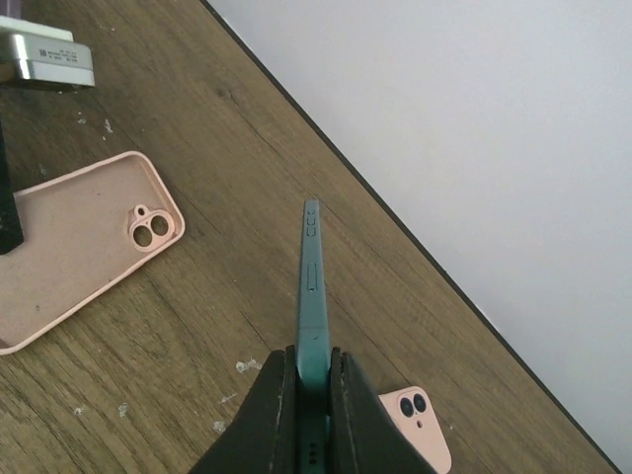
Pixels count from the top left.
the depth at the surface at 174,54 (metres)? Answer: Estimated at 0.425 metres.
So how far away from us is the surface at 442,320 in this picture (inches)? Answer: The surface at 442,320 sits about 18.0 inches away.
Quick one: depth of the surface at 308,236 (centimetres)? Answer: Its depth is about 14.8 centimetres.
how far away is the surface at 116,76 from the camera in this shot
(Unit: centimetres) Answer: I'd say 36.3 centimetres.
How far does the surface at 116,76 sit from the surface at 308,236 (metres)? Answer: Best guess: 0.323 metres.
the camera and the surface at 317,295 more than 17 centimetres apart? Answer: no
